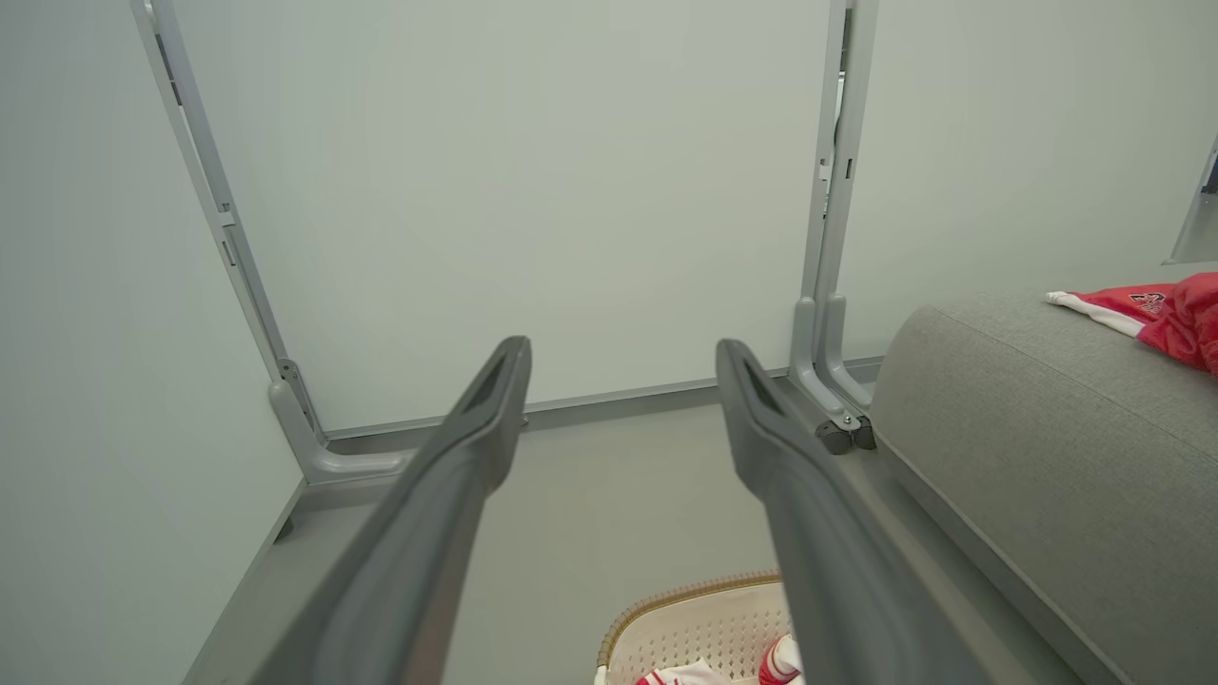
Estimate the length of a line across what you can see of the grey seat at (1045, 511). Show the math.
Actual span ≈ 37.0 cm
Opposite edges: (1045, 303), (1045, 636)
Span in pixels = 636 − 303 = 333 px
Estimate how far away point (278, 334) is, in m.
0.762
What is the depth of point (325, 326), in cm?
77.8
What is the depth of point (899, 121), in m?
0.801
